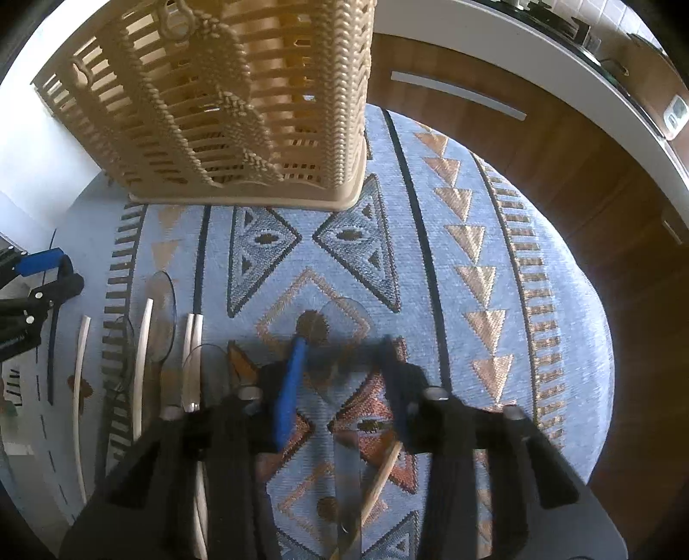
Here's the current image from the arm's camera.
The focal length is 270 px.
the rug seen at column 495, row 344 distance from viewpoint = 128 mm
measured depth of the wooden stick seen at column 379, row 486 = 106 mm
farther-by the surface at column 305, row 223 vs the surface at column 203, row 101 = 72 mm
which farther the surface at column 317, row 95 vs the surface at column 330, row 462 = the surface at column 330, row 462
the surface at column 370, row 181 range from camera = 158 mm
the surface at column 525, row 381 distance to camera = 121 mm
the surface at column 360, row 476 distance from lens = 108 mm
